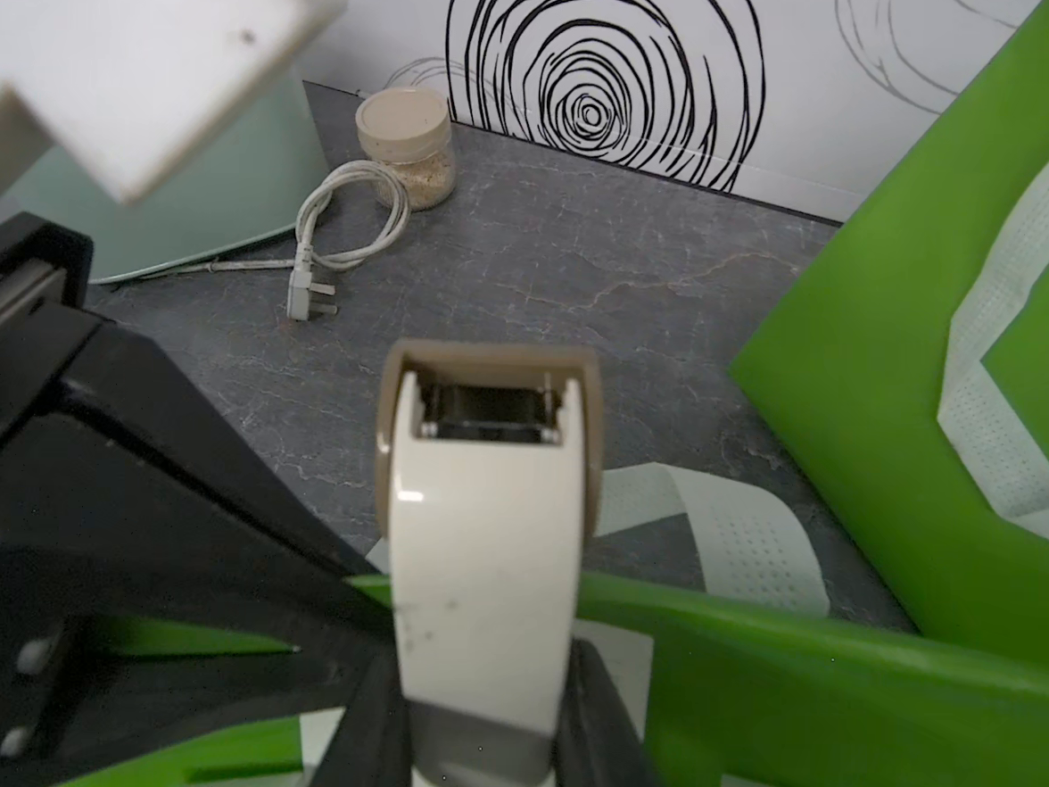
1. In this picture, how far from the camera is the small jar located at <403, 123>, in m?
0.493 m.
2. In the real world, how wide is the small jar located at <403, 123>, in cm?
6.9 cm.
